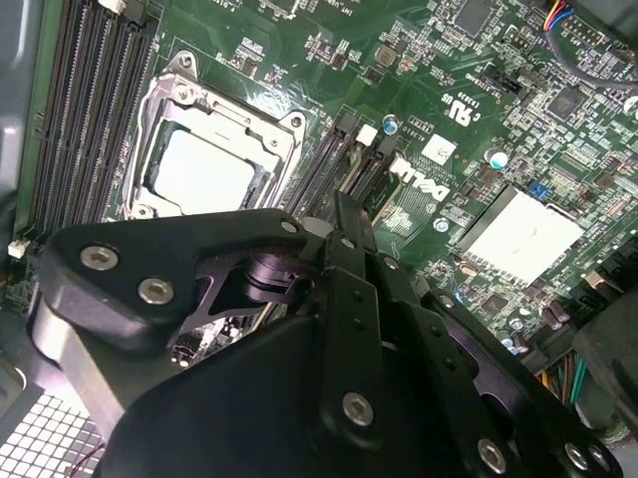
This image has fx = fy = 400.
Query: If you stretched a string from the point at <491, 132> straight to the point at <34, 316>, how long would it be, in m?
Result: It's about 0.187 m.
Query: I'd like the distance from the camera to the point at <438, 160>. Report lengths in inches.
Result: Close to 7.6 in.
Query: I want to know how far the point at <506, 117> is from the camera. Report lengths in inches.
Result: I'd estimate 7.1 in.
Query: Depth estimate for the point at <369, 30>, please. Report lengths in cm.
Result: 16.6 cm, roughly.
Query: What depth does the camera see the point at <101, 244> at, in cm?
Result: That's 7.6 cm.
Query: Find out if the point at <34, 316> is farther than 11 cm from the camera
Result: no
